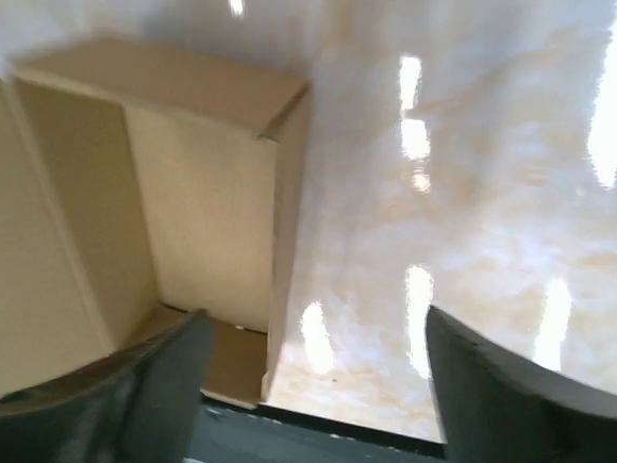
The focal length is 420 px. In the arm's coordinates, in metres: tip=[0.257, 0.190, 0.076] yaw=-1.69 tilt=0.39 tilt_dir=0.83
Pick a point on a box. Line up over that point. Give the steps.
Box: pixel (148, 160)
Going straight down, the gripper lands at: (366, 217)
Gap right in the picture ≈ -0.113 m
Gap up in the picture ≈ 0.017 m
Picture right, in the arm's axes = (cos(yaw), sin(yaw)) = (cos(-1.69), sin(-1.69)) = (-0.119, -0.993)
Picture up, in the arm's axes = (-sin(yaw), cos(yaw)) = (0.993, -0.119)
Move = gap right × picture right + gap up × picture up = -0.113 × (-0.119, -0.993) + 0.017 × (0.993, -0.119) = (0.030, 0.110) m
Goal = tip + move = (0.257, 0.190) + (0.030, 0.110) = (0.287, 0.300) m
Distance to move = √(0.030² + 0.110²) = 0.114 m
Lined up before moving (within 0.02 m)? 0.114 ≥ 0.02, so no
